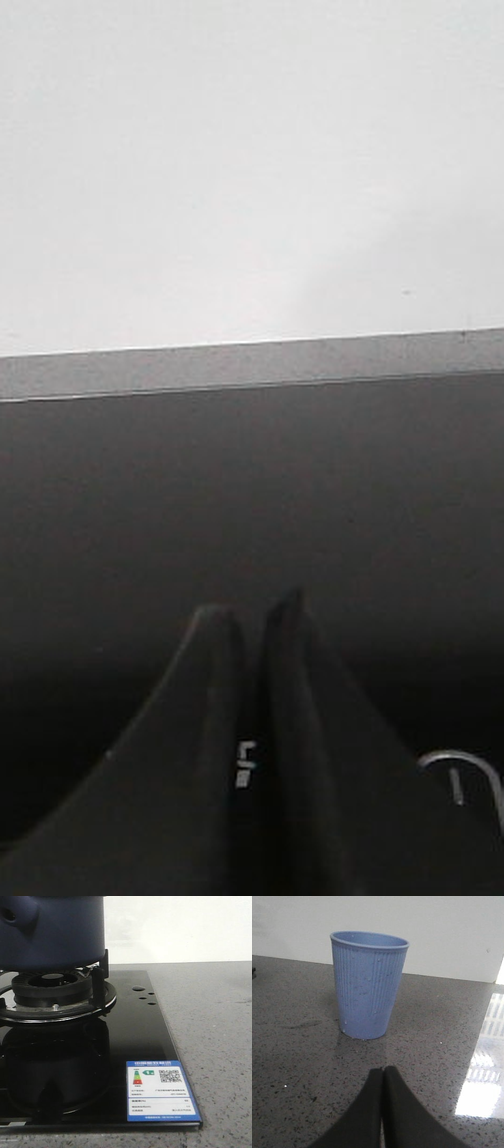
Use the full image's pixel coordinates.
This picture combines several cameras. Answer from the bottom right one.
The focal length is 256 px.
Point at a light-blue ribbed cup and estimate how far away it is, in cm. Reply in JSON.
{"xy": [368, 985], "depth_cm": 25.1}
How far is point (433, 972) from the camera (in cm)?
54.7
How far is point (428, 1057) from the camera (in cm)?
27.3
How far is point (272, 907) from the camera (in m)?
0.505
